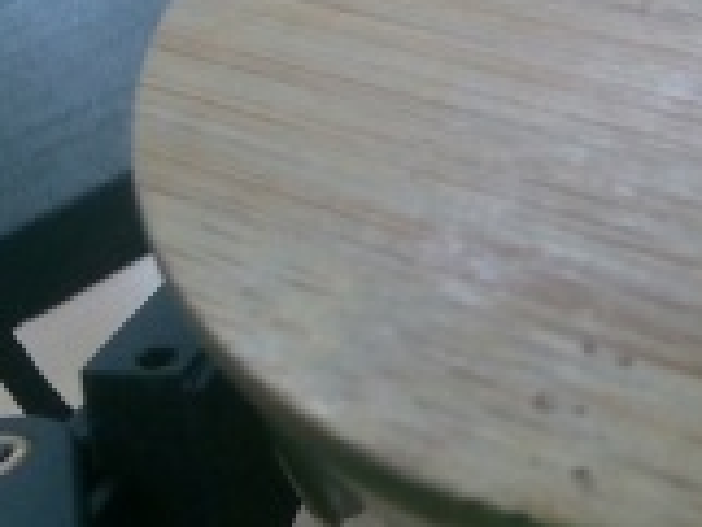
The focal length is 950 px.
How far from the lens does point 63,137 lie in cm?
19.0

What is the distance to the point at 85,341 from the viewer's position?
528mm

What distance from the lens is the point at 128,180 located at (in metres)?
0.172

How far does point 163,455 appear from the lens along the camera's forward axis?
7.5 centimetres

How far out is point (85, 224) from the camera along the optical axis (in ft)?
0.552

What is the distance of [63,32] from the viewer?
0.775ft
